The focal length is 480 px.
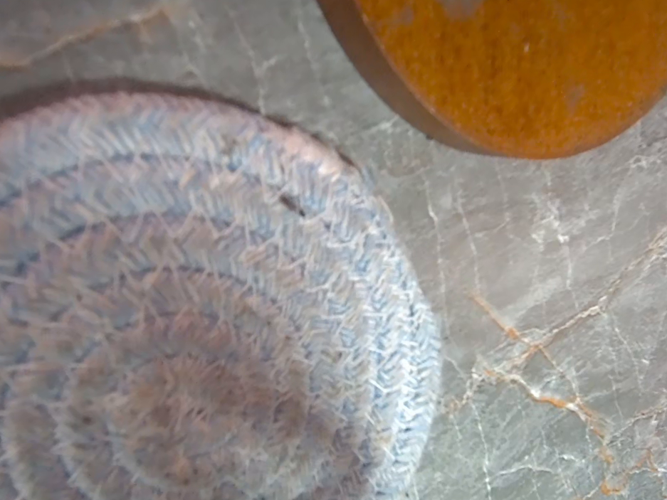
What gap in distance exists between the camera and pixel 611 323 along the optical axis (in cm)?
14.3

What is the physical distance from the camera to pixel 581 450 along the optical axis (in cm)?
15.1

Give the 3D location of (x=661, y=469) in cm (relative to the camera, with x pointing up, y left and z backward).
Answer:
(-7.5, -11.9, -17.6)

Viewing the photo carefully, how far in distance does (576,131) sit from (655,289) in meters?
0.072

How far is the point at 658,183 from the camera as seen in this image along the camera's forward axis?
5.45 inches

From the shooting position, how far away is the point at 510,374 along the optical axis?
5.06 inches

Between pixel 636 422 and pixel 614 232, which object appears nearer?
pixel 614 232

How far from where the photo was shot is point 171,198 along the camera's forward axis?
0.081 meters

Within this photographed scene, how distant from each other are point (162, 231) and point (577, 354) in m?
0.119

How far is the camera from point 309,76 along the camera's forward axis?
89 millimetres

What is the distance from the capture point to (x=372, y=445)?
4.40 inches

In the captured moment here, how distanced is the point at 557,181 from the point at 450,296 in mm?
38

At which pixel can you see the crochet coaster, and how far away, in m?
(118, 376), 0.082 m

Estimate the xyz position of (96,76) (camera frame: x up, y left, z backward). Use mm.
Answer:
(24, 36, -73)

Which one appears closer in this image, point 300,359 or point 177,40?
point 177,40

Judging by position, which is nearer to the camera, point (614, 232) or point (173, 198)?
point (173, 198)

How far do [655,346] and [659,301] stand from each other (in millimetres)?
15

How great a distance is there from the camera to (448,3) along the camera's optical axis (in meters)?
0.086
